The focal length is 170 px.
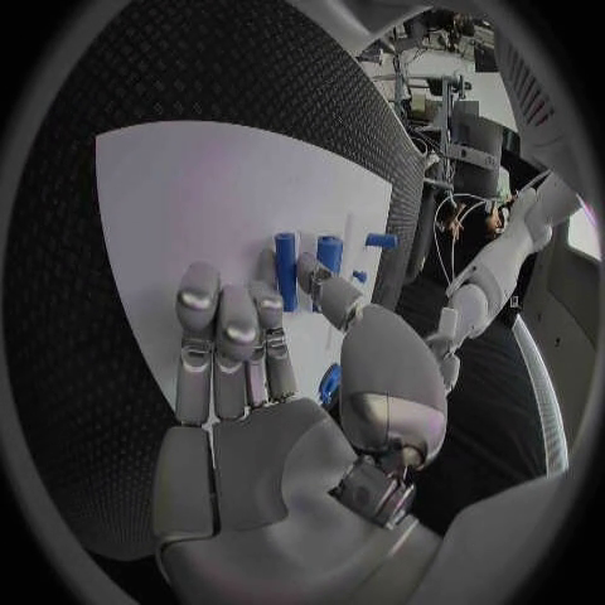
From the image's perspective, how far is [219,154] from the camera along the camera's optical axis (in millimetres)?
86

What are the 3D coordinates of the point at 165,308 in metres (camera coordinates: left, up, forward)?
(0.088, -0.004, 0.092)

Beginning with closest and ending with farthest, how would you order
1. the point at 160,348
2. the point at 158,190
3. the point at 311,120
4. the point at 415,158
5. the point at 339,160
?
the point at 158,190
the point at 160,348
the point at 311,120
the point at 339,160
the point at 415,158

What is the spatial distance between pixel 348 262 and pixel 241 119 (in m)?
0.190

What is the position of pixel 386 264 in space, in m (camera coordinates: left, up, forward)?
(-0.215, 0.073, 0.386)

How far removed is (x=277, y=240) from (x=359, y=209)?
0.490ft

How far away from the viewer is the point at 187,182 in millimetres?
79

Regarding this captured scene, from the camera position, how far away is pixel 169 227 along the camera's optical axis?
80 millimetres

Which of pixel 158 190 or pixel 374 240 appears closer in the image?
pixel 158 190

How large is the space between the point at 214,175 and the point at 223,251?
42mm

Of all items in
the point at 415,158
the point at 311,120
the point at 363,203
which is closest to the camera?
the point at 311,120

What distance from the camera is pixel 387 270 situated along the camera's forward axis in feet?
1.354

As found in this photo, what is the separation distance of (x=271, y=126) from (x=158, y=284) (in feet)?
0.392

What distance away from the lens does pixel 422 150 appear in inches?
15.33

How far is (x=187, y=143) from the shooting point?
0.230 feet

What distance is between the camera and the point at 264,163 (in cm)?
10.9

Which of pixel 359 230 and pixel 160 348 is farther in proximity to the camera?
pixel 359 230

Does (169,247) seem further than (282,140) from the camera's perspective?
No

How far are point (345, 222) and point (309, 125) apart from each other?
104mm

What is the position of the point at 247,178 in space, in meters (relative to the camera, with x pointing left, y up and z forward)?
(0.036, 0.069, 0.105)

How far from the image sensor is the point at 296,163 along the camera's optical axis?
12.8cm

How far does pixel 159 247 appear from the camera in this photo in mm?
79

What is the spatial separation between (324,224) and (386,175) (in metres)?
0.190
